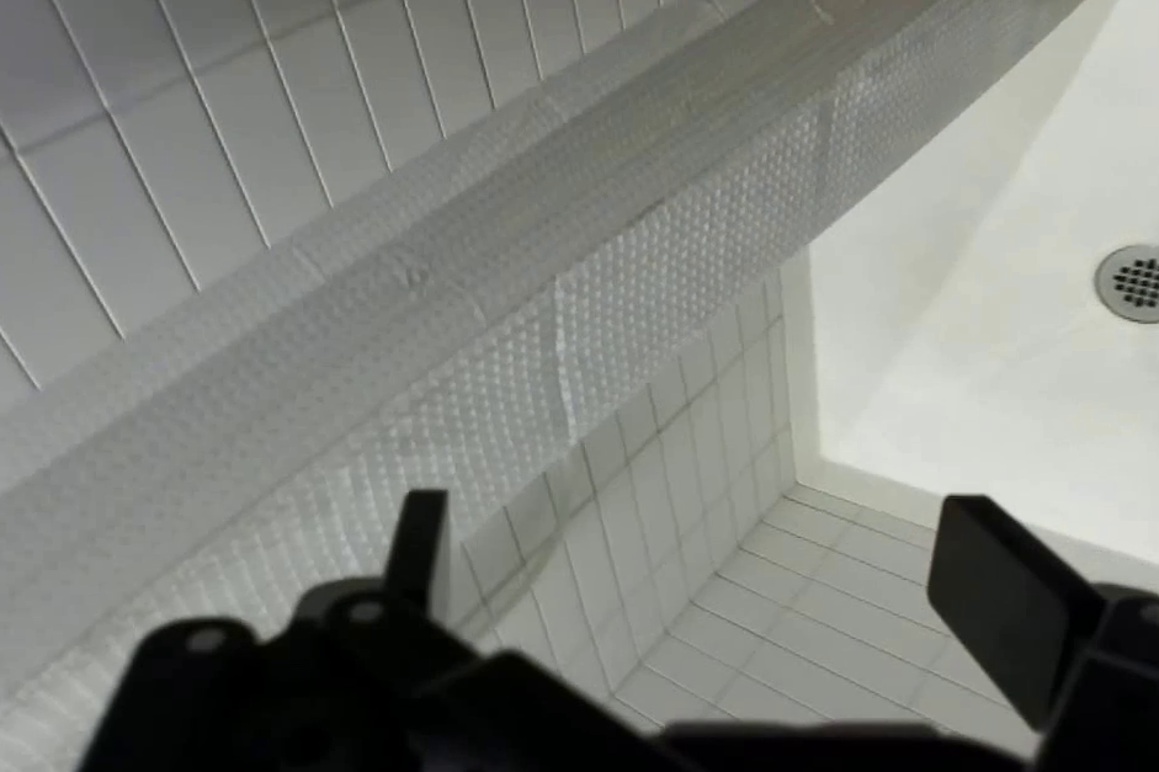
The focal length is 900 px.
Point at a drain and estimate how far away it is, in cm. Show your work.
Location: (1149, 282)
Edges: (1146, 245), (1146, 323)
Size in the image = 323 − 245 = 78 px
Actual size ≈ 10.6 cm
Depth = focal length × actual size / size in the image = 900 × 10.6 / 78 = 122.3 cm
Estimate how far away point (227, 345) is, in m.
0.494
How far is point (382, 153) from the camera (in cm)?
86.1
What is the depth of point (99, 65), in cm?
65.6
